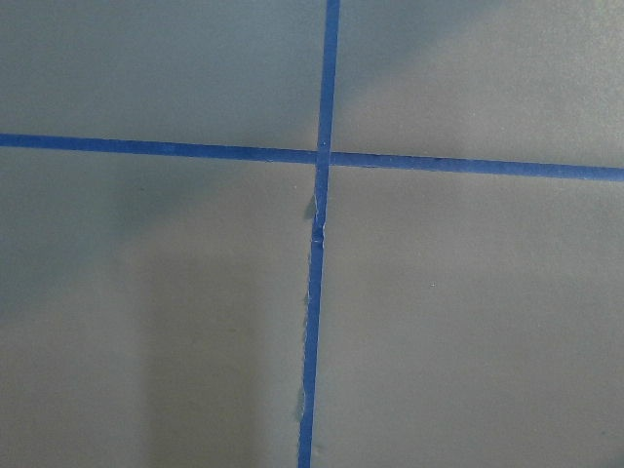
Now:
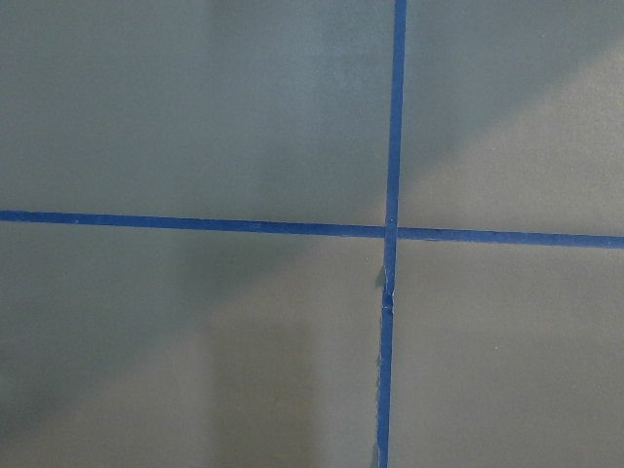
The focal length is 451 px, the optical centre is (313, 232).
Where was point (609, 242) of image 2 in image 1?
[559, 171]
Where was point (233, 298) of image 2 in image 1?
[145, 231]
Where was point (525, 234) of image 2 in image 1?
[469, 161]
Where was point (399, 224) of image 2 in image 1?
[332, 149]
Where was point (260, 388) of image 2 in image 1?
[176, 329]
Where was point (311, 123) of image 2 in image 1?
[234, 29]
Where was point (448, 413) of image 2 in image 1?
[380, 354]
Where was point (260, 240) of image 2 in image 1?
[175, 165]
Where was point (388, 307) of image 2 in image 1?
[318, 241]
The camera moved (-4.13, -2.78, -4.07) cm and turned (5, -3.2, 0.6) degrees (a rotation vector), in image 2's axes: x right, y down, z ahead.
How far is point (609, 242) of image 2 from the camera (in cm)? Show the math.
Same point in image 1: (559, 171)
Lens distortion: small
Without the rotation = (559, 171) rotated by (-5, 3.2, -0.6) degrees = (590, 207)
Disparity in y = 207 - 242 = -35 px
Pixels from centre = 207 - 232 = -25 px
Depth = (focal length * move down - pixels from centre * move ahead) / disparity = (451 * (-2.78) - (-25) * (-4.07)) / (-35) = (-1253.78 - 101.75) / (-35) = -1355.53 / (-35) = 38.7 cm
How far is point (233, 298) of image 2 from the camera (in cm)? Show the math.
Same point in image 1: (145, 231)
Lens distortion: small
Without the rotation = (145, 231) rotated by (-5, 3.2, -0.6) degrees = (173, 272)
Disparity in x = 173 - 233 = -60 px
Pixels from centre = 173 - 313 = -140 px
Depth = (focal length * move right - pixels from centre * move ahead) / disparity = (451 * (-4.13) - (-140) * (-4.07)) / (-60) = (-1862.63 - 569.8) / (-60) = -2432.43 / (-60) = 40.5 cm
